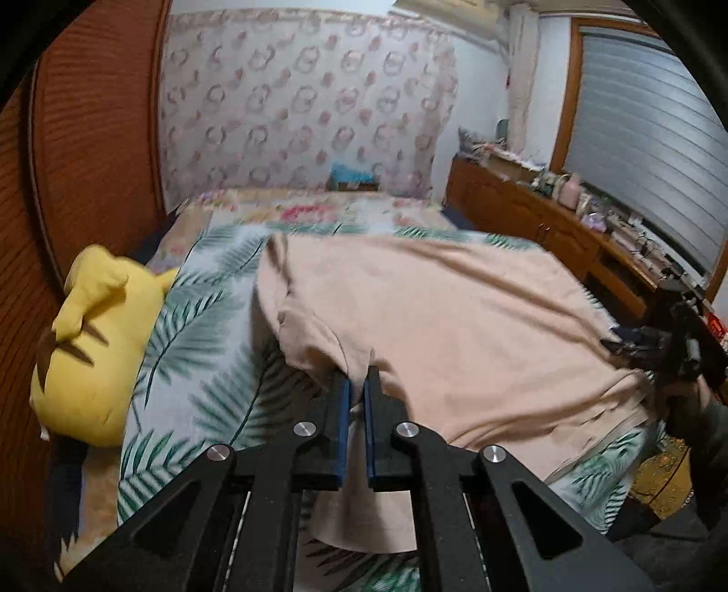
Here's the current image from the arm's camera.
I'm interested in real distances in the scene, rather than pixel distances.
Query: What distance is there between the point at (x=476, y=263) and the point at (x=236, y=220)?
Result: The distance is about 95.7 cm.
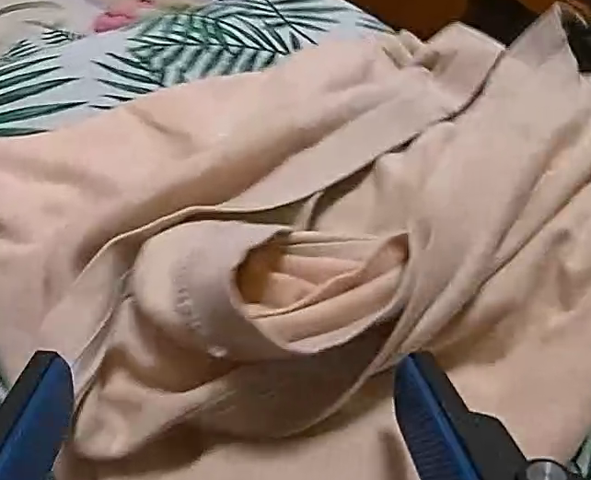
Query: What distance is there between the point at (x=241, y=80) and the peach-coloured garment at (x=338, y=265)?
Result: The distance is about 11.9 cm.
